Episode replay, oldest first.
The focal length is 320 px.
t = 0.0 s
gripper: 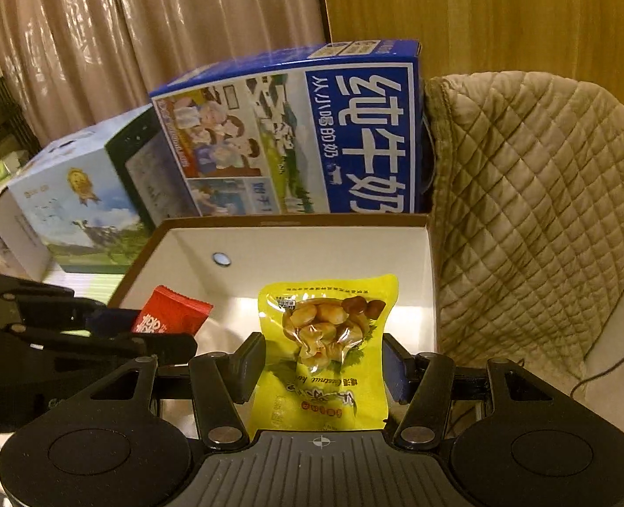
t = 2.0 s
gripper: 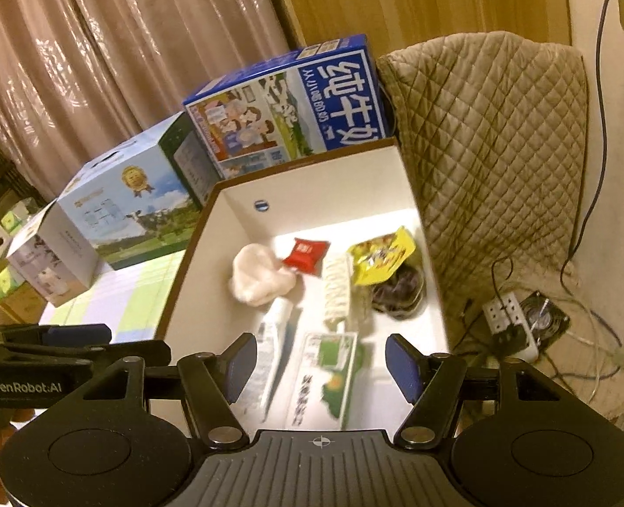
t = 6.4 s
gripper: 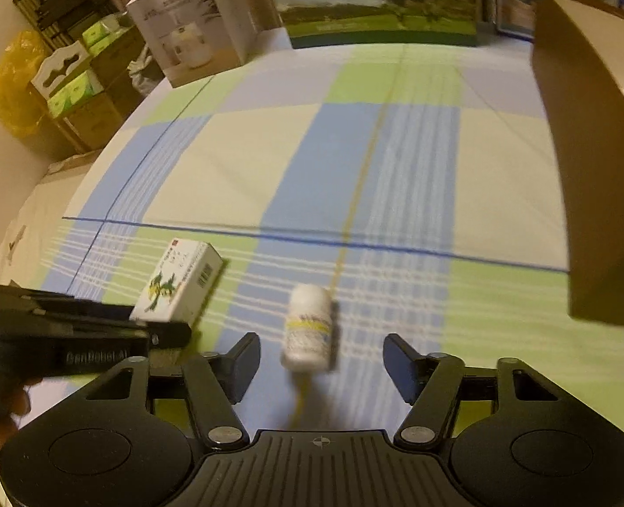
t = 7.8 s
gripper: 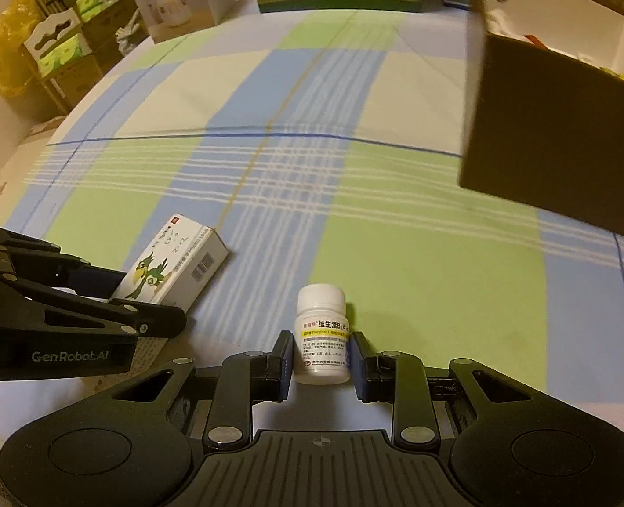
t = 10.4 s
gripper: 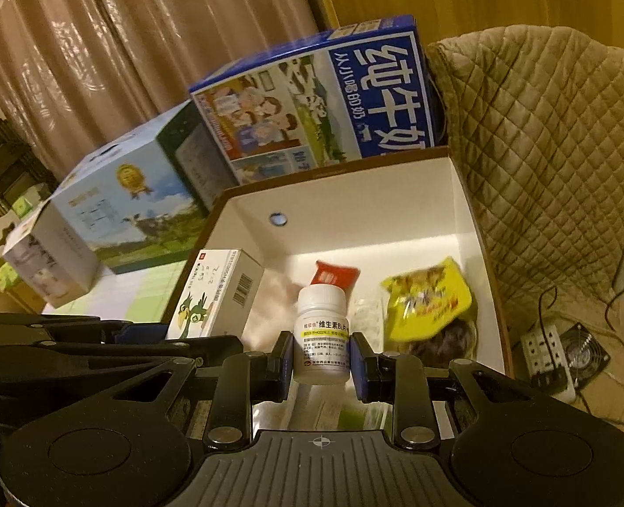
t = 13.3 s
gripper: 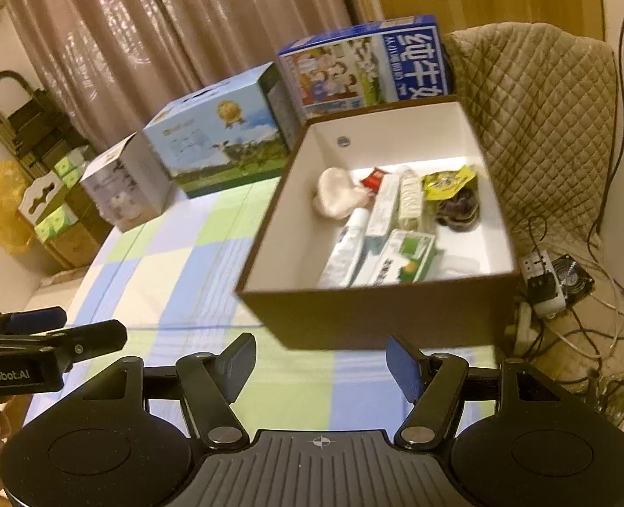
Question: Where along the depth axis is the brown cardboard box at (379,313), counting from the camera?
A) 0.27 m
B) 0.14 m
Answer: A

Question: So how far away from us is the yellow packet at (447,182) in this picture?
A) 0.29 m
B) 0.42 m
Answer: B

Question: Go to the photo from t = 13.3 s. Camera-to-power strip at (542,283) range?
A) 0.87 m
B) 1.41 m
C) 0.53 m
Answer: C

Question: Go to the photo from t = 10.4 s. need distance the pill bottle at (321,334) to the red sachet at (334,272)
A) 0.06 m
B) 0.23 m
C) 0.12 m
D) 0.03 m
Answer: B

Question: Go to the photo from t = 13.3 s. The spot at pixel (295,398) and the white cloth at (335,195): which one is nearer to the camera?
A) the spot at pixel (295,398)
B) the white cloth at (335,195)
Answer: A

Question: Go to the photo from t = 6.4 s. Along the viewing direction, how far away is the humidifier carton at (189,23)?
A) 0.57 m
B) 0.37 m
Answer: B

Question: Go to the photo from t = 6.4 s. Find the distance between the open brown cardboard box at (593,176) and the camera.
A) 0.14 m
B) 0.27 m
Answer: A

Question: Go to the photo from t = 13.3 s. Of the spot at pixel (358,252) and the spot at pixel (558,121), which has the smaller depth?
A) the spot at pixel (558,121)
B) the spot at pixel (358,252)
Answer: B

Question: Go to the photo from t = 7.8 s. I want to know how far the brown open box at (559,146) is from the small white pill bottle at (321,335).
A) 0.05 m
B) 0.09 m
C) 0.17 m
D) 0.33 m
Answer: C

